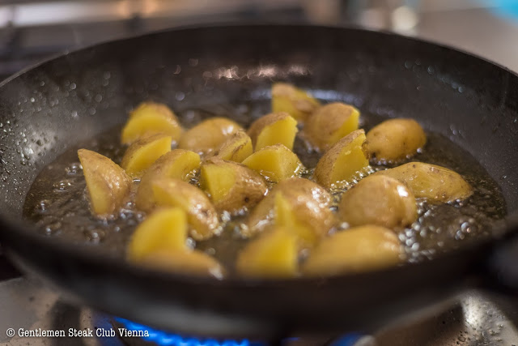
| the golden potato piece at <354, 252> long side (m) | 0.046 |
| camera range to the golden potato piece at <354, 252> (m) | 0.360 |
